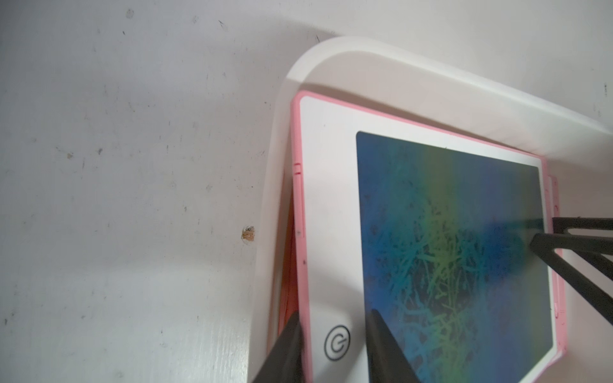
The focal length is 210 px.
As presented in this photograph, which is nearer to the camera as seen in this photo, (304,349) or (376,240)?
(304,349)

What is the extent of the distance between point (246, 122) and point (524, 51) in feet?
1.156

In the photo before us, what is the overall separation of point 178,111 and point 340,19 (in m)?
0.160

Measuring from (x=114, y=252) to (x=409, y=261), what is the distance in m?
0.176

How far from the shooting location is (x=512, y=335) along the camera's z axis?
157mm

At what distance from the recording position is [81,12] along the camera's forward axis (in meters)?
0.139

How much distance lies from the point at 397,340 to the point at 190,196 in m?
0.149

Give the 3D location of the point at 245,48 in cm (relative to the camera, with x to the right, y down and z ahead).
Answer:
(-5.5, -11.0, 16.9)

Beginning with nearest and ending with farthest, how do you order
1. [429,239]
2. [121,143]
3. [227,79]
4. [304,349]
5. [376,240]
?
1. [304,349]
2. [376,240]
3. [429,239]
4. [121,143]
5. [227,79]

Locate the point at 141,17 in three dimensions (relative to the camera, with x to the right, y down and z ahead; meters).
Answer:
(-0.121, -0.118, 0.150)

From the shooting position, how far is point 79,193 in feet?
0.430

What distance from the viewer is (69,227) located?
0.129m

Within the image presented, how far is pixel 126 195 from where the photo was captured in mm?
139

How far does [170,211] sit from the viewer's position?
0.478ft

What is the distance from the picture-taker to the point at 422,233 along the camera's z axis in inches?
4.58

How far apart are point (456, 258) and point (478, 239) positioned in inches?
1.18

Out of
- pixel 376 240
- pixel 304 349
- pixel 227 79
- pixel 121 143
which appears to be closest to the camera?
pixel 304 349

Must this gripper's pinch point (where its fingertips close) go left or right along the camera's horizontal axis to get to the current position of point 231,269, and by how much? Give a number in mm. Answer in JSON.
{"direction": "left", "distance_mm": 59}

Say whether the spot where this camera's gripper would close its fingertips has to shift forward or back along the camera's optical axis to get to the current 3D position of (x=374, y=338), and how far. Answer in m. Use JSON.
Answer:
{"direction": "back", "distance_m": 0.021}

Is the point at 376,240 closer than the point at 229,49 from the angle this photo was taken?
Yes

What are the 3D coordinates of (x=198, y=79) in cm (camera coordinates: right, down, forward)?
(-8.6, -8.1, 15.8)

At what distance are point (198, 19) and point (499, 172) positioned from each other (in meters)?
0.254

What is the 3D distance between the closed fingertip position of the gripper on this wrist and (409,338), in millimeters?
48

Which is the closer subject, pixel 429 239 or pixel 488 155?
pixel 429 239

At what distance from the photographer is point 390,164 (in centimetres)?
10.9

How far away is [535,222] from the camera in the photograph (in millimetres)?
193

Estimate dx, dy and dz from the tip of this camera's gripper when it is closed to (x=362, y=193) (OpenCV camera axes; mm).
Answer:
(21, -51, 2)
